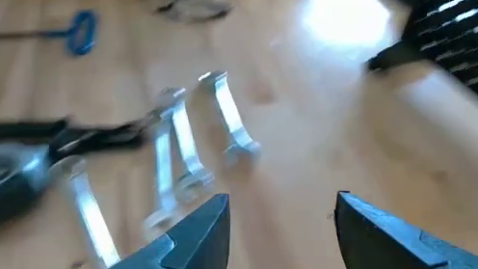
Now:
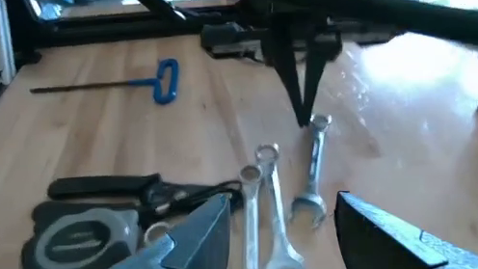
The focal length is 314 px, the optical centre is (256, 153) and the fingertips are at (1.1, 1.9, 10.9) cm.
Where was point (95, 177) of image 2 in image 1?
[4, 121]
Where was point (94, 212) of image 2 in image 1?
[1, 148]
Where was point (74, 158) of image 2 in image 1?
out of view
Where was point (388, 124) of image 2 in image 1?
[287, 75]
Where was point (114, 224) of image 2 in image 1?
[20, 157]
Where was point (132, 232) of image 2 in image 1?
[39, 164]
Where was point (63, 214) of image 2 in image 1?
out of view
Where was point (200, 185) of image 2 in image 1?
[109, 125]
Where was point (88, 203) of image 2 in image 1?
out of view
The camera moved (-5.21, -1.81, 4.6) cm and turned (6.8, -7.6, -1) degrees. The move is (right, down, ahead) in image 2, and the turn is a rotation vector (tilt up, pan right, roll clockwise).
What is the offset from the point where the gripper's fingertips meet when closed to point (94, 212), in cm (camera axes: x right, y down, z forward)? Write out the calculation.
Same point in image 1: (1, 148)
Lens distortion: small, but there's too little parallax to triangulate reliably
Depth by eye ≈ 21.5 cm
Right of the camera = (x - centre x) · depth / focal length = (94 - 256) · 21.5 / 314 = -11.1 cm
Down from the camera = (y - centre y) · depth / focal length = (212 - 153) · 21.5 / 314 = 4.0 cm
Offset = (right, down, depth) - fingertips = (-11.1, 4.0, 21.5) - (1.1, 1.9, 10.9) = (-12.2, 2.1, 10.6) cm
Between the fingers? no
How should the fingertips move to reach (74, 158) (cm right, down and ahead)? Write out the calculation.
Same point in image 1: out of view, so can't triangulate
Depth by eye ≈ 29.9 cm
Right of the camera ≈ -17.5 cm
Down from the camera ≈ 0.5 cm
Offset = (right, down, depth) - fingertips = (-17.5, 0.5, 29.9) - (1.1, 1.9, 10.9) = (-18.6, -1.4, 19.0) cm
Between the fingers? no
